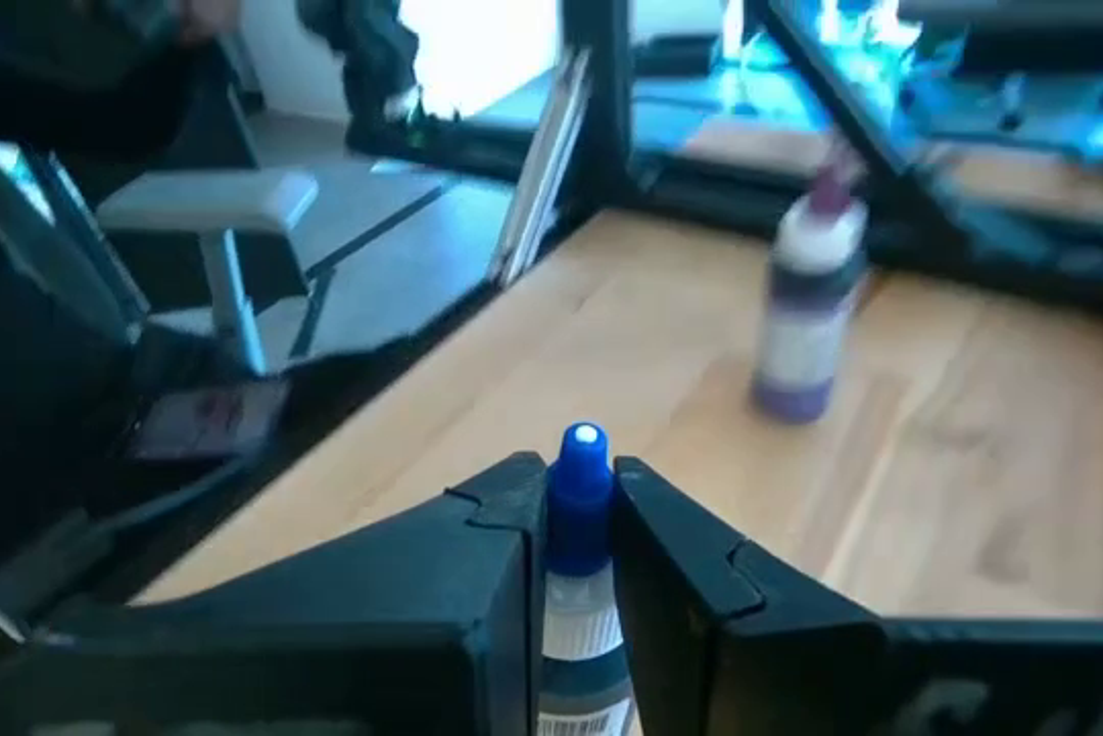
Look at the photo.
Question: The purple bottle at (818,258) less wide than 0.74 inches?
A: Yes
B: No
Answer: B

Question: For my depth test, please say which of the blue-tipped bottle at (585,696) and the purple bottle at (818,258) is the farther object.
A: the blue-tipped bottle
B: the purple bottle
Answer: B

